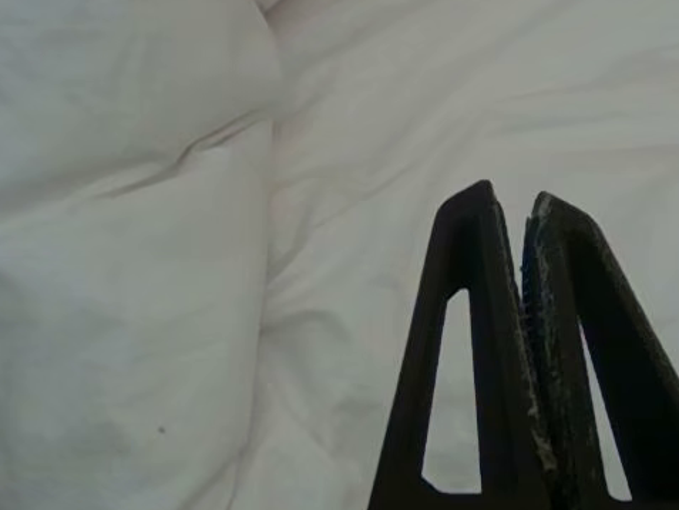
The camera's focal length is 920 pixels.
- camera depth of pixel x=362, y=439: 15 in
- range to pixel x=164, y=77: 14 in
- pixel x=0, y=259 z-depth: 13 in
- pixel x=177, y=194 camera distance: 14 in
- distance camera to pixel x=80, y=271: 13 in
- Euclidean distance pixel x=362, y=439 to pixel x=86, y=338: 5 in
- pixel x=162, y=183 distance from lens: 14 in
